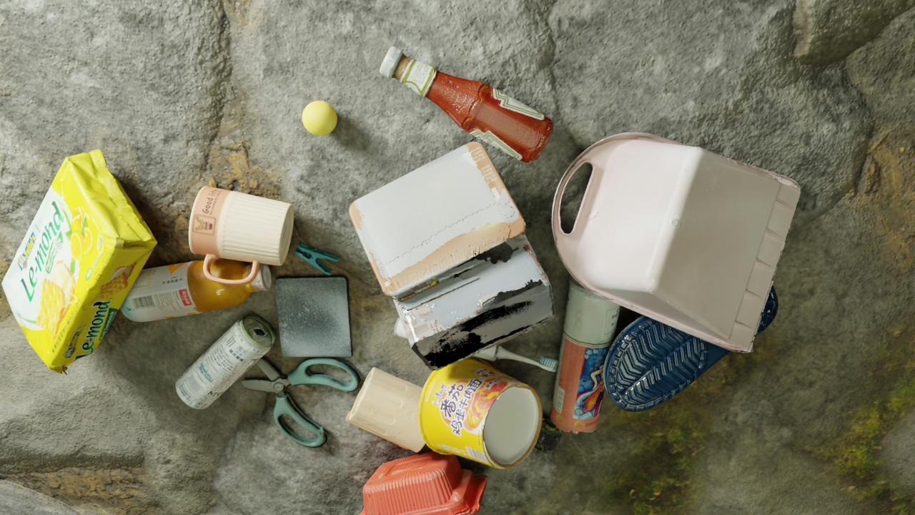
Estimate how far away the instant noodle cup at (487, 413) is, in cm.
84.7
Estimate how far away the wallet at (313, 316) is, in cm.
88.6
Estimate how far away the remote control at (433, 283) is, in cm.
85.4
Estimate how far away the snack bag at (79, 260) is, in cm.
80.3
